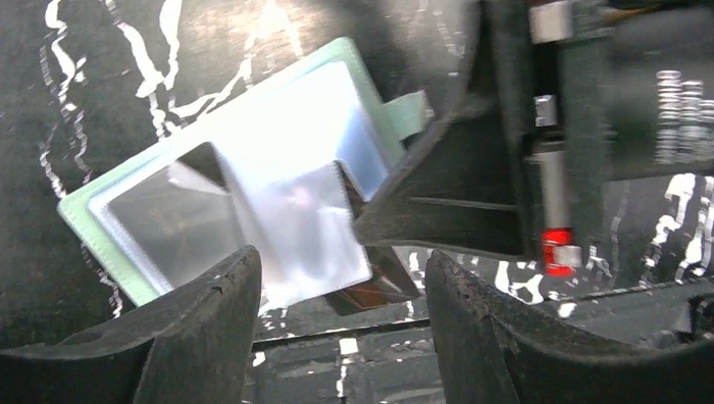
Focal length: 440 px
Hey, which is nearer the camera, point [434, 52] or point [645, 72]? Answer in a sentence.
Between point [434, 52] and point [645, 72], the one closer to the camera is point [645, 72].
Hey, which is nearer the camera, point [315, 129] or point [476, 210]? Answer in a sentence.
Between point [315, 129] and point [476, 210], the one closer to the camera is point [476, 210].
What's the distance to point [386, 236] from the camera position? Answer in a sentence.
From the viewpoint of this photo, point [386, 236] is 8.0 in away.
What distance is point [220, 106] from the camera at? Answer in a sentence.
Point [220, 106] is at a depth of 8.5 in.
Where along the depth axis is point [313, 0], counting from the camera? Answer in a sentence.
Relative to the camera, point [313, 0] sits at a depth of 8.7 in.
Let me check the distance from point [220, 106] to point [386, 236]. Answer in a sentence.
The real-world distance between point [220, 106] and point [386, 236] is approximately 4.0 in.
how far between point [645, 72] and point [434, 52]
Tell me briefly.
Straight-line distance, point [645, 72] to point [434, 52]: 5.3 in.
